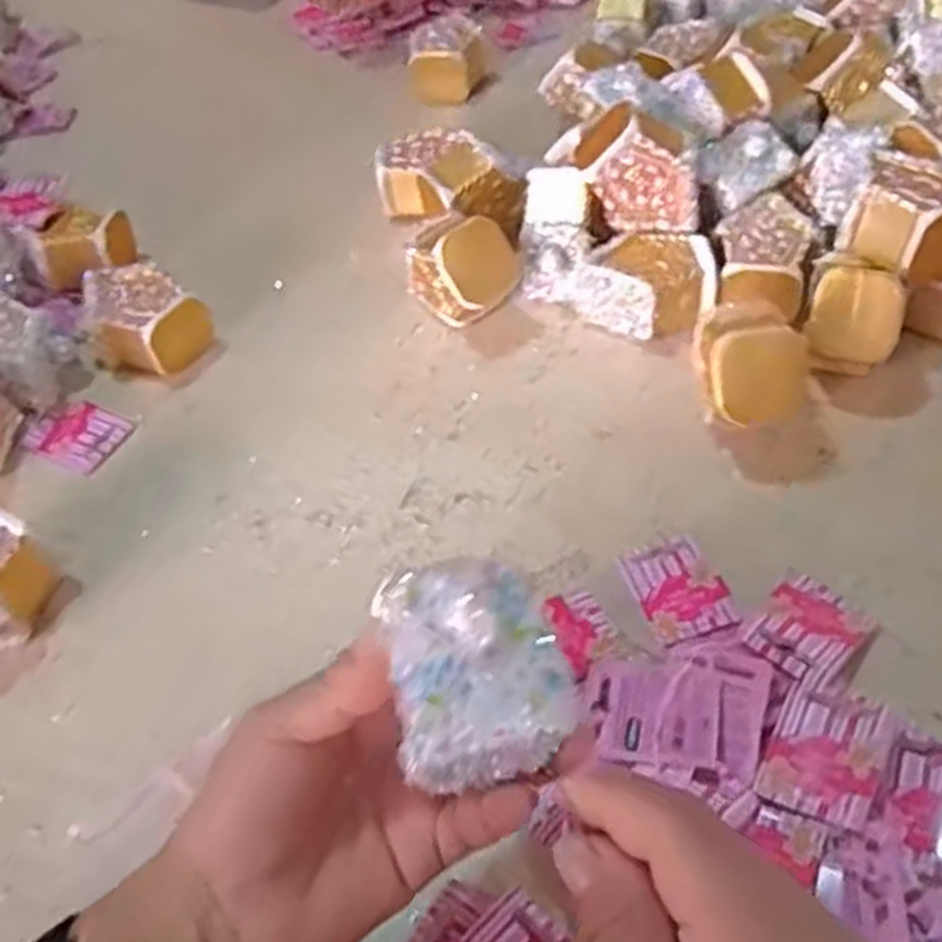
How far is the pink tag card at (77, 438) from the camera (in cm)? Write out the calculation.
Endpoints: (29, 423), (113, 454)
True span ≈ 5.8 cm
Apparent span = √((113 − 29)² + (454 − 423)²) = 90 px
Focal length ≈ 960 px
Depth = focal length × true span / apparent span = 960 × 5.8 / 90 = 61.9 cm
